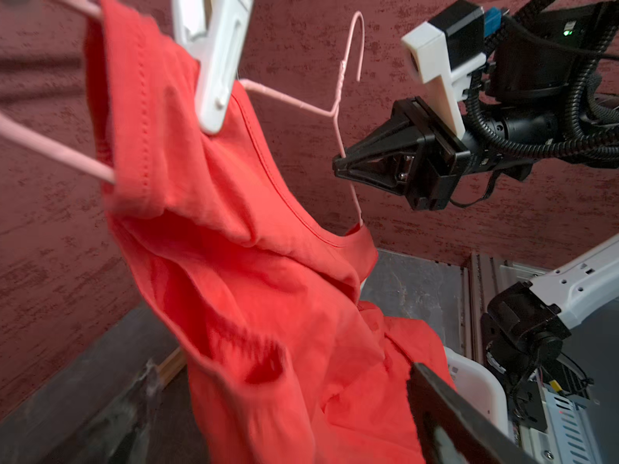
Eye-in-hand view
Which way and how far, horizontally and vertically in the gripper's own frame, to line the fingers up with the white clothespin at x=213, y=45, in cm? left: 3.2 cm; up: 10.5 cm
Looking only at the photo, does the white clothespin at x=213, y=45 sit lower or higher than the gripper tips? higher
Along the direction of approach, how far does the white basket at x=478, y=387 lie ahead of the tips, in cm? approx. 16.4 cm
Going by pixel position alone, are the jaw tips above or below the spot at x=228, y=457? above
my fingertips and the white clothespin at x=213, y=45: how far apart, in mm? approx. 134 mm
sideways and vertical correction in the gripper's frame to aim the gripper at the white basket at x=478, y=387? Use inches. right: 10.5 in; down: 10.0 in
